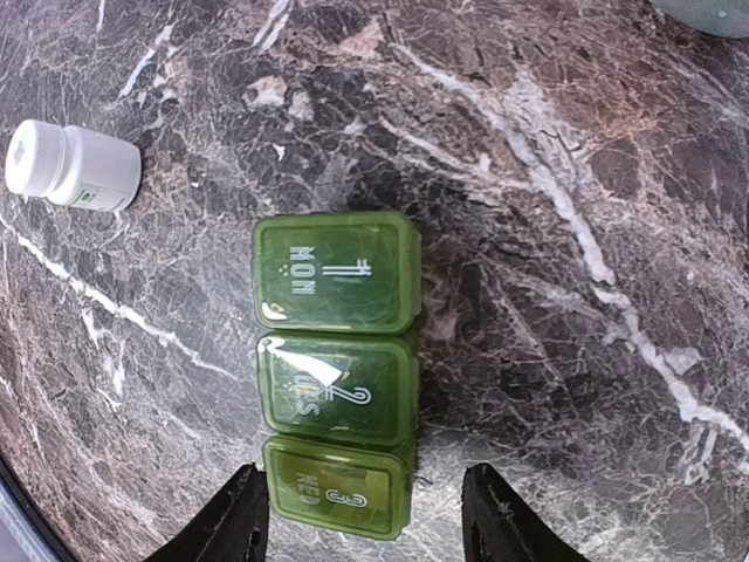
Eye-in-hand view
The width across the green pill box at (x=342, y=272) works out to 27 mm.
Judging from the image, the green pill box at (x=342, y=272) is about 41 mm long.
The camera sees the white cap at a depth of 93 mm.
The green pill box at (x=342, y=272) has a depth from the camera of 92 mm.
